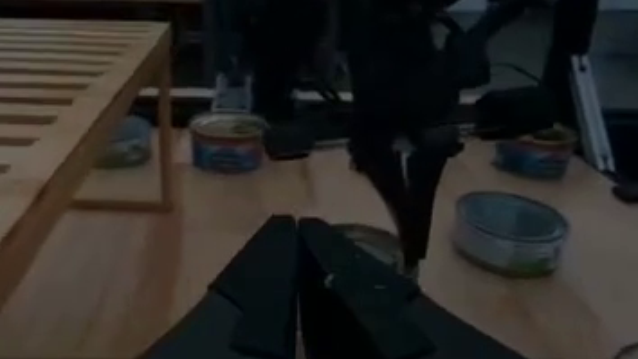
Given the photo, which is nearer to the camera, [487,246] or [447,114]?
[447,114]

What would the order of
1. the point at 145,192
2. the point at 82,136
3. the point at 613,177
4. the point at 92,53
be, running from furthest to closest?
1. the point at 613,177
2. the point at 145,192
3. the point at 92,53
4. the point at 82,136

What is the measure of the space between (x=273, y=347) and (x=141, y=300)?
36.9cm

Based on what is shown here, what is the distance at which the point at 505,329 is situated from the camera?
41.6cm

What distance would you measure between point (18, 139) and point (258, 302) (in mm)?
189

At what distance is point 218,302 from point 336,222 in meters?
0.47

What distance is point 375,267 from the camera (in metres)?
0.09

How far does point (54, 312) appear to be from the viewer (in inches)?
15.02

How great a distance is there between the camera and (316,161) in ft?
2.17

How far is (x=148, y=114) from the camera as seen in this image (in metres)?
0.75

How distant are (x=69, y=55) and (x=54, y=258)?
0.564 ft

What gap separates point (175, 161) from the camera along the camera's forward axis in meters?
0.63

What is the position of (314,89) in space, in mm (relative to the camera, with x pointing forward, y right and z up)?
(763, -8, 118)

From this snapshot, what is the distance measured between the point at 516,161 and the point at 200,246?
0.37 meters

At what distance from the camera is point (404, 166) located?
0.39 metres

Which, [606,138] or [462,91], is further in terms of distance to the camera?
[606,138]

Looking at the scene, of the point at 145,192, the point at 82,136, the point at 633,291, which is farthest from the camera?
the point at 145,192

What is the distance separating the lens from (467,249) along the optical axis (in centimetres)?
49.4

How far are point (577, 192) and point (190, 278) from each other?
41.9cm

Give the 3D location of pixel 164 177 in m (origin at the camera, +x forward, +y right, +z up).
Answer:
(0.518, -0.140, 0.002)

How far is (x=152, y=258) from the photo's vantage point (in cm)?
45.4

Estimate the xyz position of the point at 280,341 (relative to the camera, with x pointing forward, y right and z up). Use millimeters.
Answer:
(63, -4, -17)

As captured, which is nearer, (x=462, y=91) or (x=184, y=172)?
(x=462, y=91)
